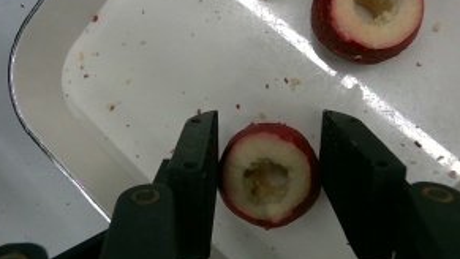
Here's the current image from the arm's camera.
[request] Which of the white tray and the red cored fruit @ x=267, y=180 is the camera farther from? Reply in plain English.
[reply] The white tray.
[request] Width across the red cored fruit @ x=267, y=180, please. Report lengths in centimeters. Reply in plain English.
[reply] I'd put it at 2.4 cm.
[request] Tell me the distance between the red cored fruit @ x=267, y=180 and the white tray @ x=163, y=38. Report lengths in centimeters. Reply in plain English.
[reply] About 6.8 cm.
